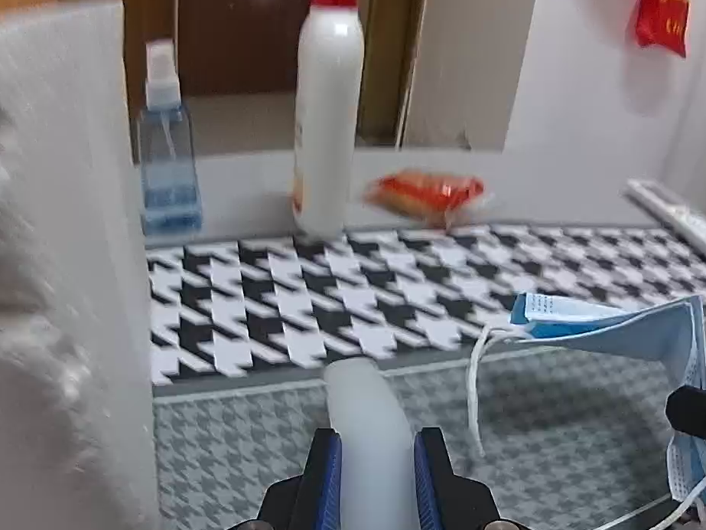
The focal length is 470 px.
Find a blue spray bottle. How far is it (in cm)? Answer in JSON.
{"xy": [166, 163], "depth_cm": 27.0}
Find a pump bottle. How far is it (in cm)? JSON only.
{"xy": [326, 93], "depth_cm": 24.3}
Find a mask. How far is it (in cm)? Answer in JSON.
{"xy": [624, 333], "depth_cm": 17.9}
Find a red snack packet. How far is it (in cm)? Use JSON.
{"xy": [427, 191], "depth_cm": 33.6}
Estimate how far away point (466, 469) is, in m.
0.184
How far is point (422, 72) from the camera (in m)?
1.793
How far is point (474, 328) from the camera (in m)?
0.254
